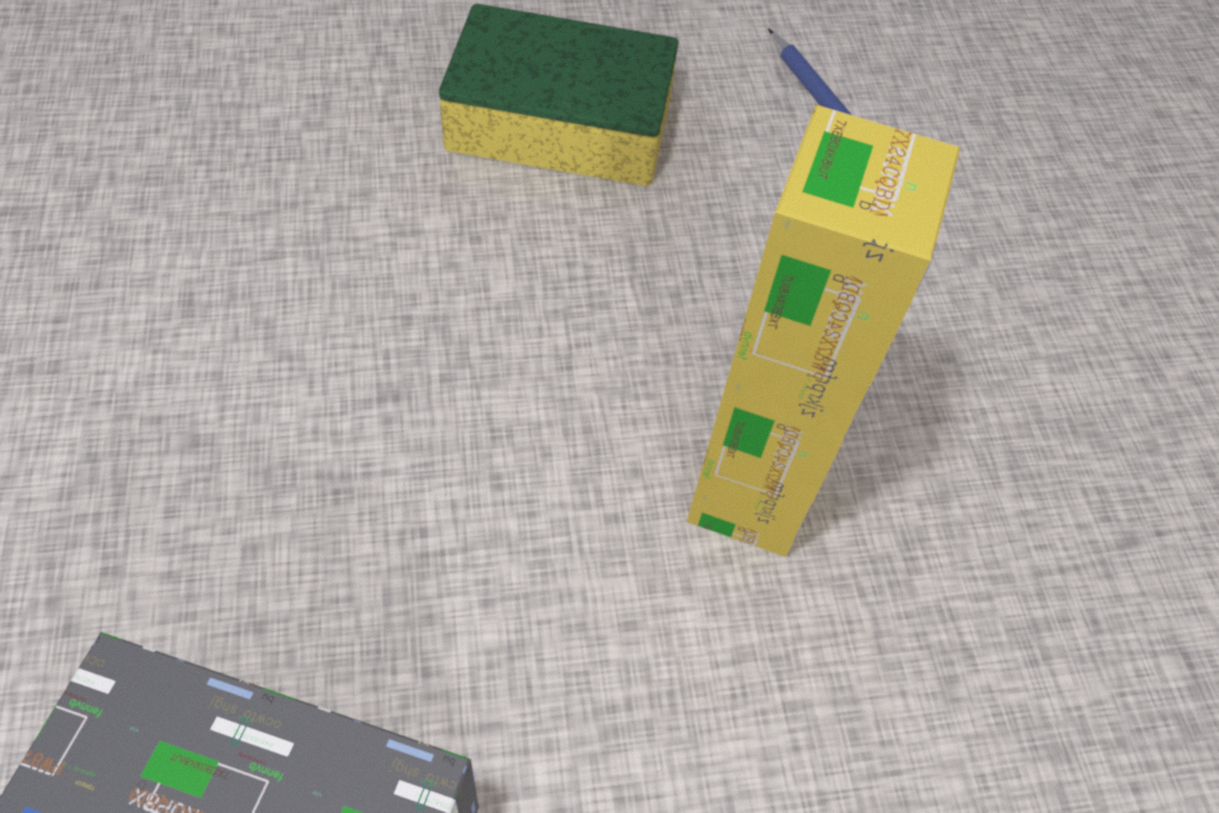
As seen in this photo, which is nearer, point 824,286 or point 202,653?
point 824,286

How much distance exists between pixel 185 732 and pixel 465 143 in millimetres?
332

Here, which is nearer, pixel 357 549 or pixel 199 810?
pixel 199 810

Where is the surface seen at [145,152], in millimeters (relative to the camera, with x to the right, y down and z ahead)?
(-238, -130, 546)

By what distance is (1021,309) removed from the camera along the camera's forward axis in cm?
52.9

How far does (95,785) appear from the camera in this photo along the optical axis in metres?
0.315

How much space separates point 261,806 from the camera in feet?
1.034

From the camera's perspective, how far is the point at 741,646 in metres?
0.424

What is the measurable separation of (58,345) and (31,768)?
22.5 centimetres

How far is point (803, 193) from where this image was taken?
29.5 centimetres

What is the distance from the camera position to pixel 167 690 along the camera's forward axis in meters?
0.331

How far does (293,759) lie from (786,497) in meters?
0.198

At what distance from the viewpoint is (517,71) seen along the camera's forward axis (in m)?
0.538

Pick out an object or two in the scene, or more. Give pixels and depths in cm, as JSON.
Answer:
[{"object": "box", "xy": [820, 319], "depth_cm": 32.0}]

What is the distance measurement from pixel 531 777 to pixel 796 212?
9.02 inches

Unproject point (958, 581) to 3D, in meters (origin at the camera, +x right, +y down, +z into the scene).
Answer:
(0.147, 0.073, 0.446)

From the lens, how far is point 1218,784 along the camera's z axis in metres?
0.407
